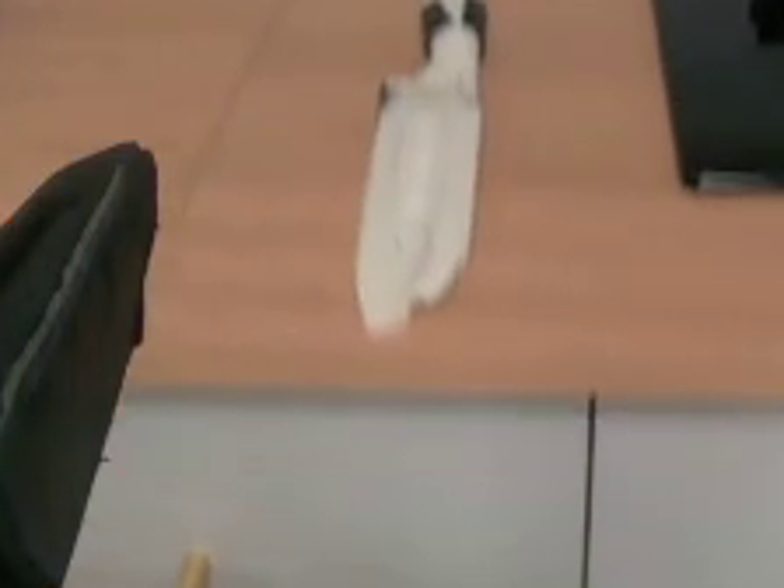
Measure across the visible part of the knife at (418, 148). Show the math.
True span ≈ 4.1 cm
Edge pixels: (373, 144), (478, 155)
Apparent span = √((478 - 373)² + (155 - 144)²) = 106 px
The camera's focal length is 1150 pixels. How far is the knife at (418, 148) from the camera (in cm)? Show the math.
Distance from the camera = focal length · true span / apparent span = 1150 · 4.1 / 106 = 44.5 cm
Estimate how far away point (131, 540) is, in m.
0.48
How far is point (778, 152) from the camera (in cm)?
45.5
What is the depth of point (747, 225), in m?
0.42
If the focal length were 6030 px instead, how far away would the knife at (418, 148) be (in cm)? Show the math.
Distance from the camera = focal length · true span / apparent span = 6030 · 4.1 / 106 = 233.2 cm
